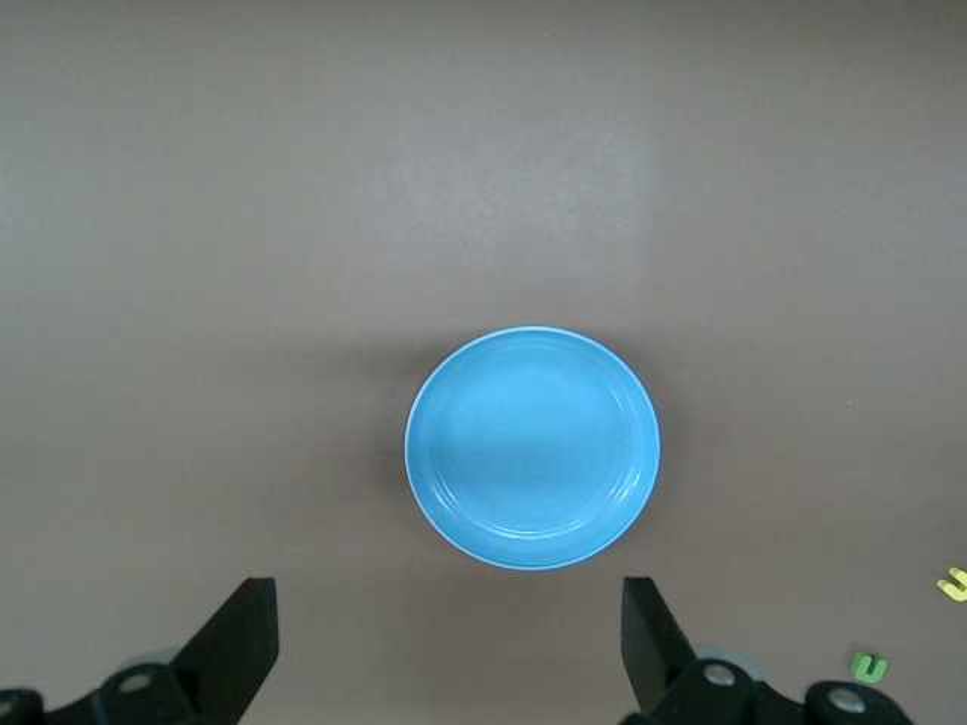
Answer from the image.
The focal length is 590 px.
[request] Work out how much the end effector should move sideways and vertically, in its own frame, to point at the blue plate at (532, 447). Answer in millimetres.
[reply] 46 to the right, 28 down
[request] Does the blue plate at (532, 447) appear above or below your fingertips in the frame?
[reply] Above.
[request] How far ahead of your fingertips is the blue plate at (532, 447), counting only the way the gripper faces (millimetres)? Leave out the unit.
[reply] 309
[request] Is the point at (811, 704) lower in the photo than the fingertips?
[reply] Yes.
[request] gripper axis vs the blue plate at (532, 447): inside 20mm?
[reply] No.
